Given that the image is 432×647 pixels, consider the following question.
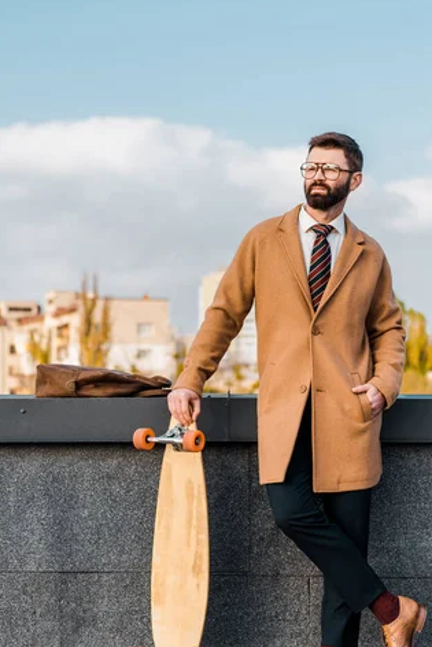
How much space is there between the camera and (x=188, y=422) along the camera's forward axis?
174 inches

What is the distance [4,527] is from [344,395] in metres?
1.64

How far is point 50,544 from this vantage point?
16.1 ft

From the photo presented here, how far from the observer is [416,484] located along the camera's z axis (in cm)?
491

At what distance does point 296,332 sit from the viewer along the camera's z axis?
14.3 ft

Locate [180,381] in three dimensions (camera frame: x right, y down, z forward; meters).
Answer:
(-0.14, 0.23, 4.45)

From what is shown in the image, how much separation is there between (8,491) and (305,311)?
155cm

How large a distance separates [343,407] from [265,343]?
41 cm

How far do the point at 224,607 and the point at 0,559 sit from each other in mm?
986

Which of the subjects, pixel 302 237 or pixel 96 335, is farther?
pixel 96 335

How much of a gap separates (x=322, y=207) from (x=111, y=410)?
1.23 m

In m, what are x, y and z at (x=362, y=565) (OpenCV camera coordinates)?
(0.55, 0.91, 4.31)

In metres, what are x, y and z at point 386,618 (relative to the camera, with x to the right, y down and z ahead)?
(0.65, 1.13, 4.37)

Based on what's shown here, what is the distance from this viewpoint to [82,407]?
4766mm

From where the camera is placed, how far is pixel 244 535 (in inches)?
193

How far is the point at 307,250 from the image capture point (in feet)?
14.7

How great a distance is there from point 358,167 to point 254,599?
6.22 feet

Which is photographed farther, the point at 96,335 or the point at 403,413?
the point at 96,335

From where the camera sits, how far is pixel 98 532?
4897mm

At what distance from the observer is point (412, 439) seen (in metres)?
4.80
